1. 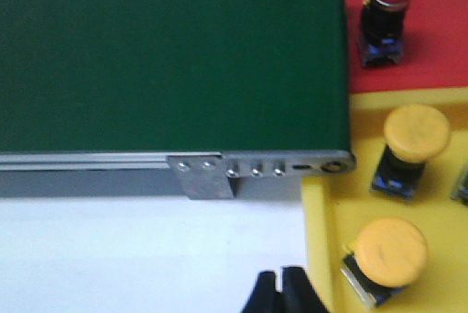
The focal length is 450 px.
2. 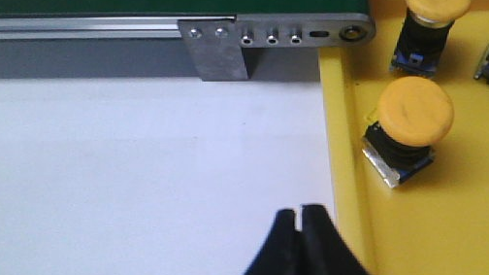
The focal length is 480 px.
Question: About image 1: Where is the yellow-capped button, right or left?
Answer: right

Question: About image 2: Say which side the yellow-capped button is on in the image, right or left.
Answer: right

